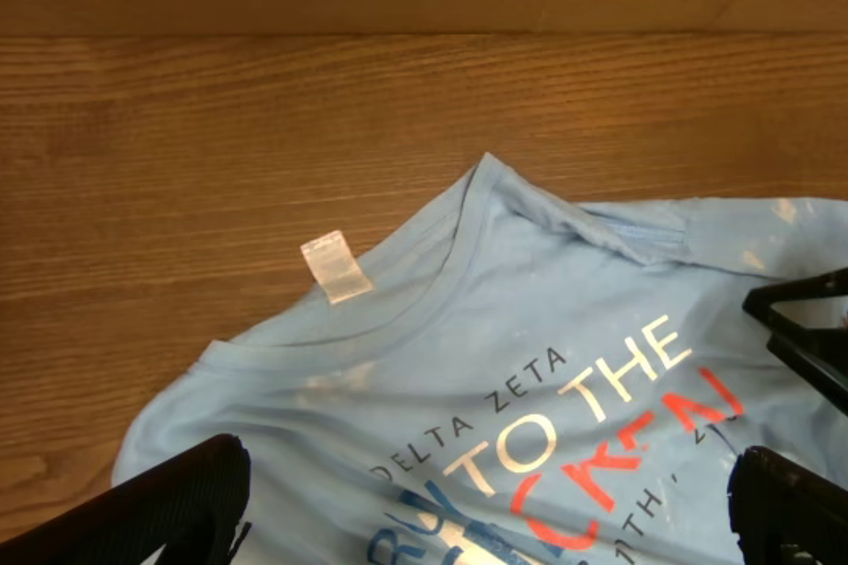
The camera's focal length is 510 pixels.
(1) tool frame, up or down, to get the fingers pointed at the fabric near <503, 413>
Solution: down
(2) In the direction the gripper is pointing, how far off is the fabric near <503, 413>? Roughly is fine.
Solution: 0.18 m
